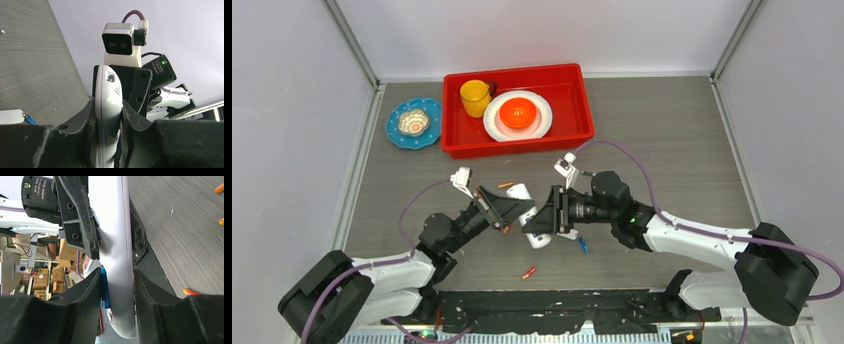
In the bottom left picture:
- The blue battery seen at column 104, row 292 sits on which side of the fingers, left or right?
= left
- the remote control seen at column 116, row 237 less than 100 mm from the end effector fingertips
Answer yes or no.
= Yes.
